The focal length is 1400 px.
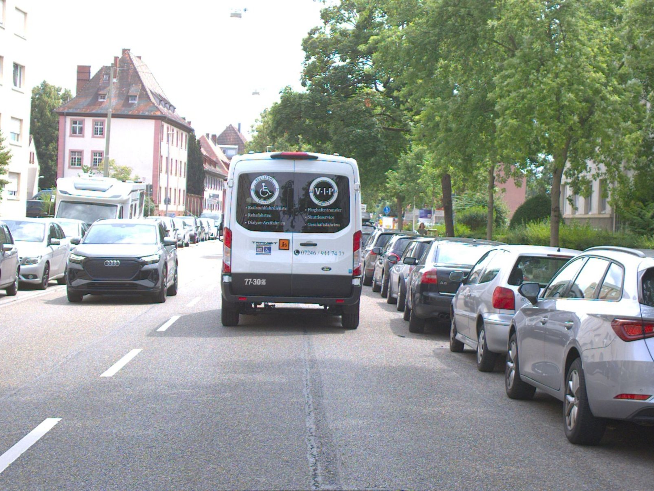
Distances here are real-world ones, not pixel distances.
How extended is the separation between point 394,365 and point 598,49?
20.7 m

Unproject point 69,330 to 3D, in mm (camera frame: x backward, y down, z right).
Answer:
(-20069, 1216, -3693)

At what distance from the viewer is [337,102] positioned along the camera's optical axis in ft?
195

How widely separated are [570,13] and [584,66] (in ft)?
5.38

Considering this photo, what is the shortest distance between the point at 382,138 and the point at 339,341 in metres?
39.7

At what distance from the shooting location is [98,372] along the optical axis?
14.3 metres

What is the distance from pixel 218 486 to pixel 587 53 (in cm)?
2736

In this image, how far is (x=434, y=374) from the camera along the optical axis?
49.1 ft

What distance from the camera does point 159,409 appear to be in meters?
11.5

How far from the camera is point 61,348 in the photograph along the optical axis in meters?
17.3

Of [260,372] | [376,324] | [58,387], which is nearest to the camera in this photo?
[58,387]

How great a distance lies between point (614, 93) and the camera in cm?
3334

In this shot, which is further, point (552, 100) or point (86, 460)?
point (552, 100)

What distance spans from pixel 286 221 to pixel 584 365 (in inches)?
348

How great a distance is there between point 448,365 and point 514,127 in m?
18.5

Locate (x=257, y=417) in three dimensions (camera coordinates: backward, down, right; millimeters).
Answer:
(-10894, 1330, -538)

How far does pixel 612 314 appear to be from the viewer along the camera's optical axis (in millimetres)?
9938

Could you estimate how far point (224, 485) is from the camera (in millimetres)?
8006

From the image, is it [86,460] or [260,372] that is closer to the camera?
[86,460]

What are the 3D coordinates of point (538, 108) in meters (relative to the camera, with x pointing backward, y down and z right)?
(-33.50, -3.25, 5.06)

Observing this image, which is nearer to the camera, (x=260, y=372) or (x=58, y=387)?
(x=58, y=387)

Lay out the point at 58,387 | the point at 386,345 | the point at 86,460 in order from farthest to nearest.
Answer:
the point at 386,345 → the point at 58,387 → the point at 86,460

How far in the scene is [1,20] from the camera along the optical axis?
65695 millimetres
